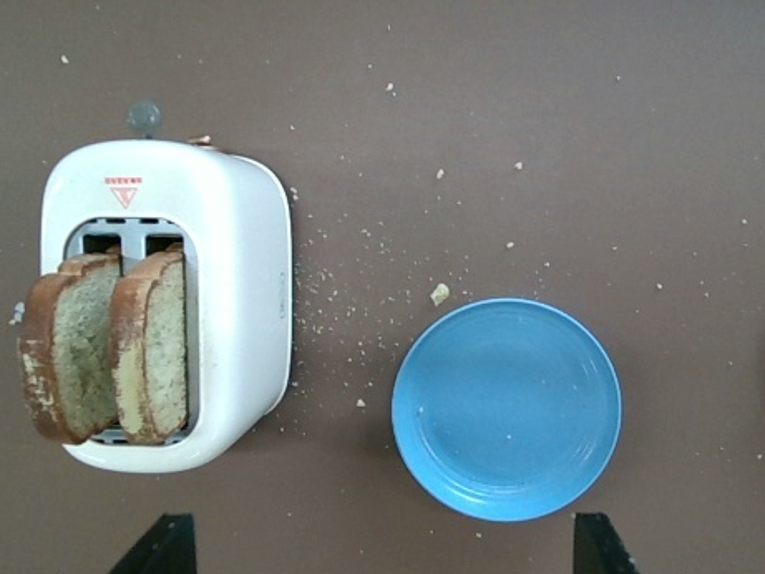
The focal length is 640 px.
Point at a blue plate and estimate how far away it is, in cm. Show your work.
Position in the image: (508, 392)
Opposite edges: (392, 409), (619, 409)
Size in pixels = 619 - 392 = 227 px
Actual size ≈ 19.7 cm
Depth = focal length * actual size / size in pixels = 640 * 19.7 / 227 = 55.5 cm
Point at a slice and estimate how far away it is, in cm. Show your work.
Position in the image: (62, 347)
Opposite edges: (64, 442), (70, 259)
Size in pixels = sqrt((70 - 64)^2 + (442 - 259)^2) = 183 px
Actual size ≈ 10.5 cm
Depth = focal length * actual size / size in pixels = 640 * 10.5 / 183 = 36.7 cm
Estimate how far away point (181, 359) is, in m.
0.41
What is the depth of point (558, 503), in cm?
56.0
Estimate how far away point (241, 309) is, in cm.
43.3
